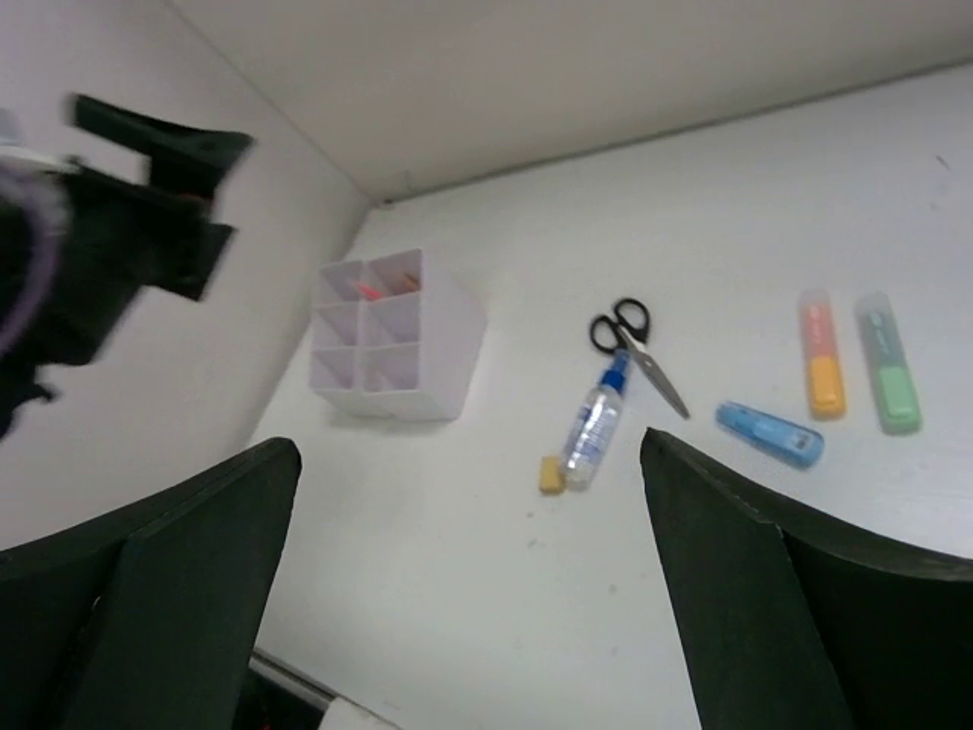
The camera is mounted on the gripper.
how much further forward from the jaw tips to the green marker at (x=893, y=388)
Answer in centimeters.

18.2 centimeters

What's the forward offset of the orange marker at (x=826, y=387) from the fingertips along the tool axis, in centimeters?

19.9 centimeters

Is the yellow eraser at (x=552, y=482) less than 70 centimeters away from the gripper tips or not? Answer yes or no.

yes

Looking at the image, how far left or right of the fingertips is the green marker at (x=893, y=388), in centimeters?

right 29.7 centimeters

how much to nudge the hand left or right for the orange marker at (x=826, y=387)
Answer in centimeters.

right 26.3 centimeters

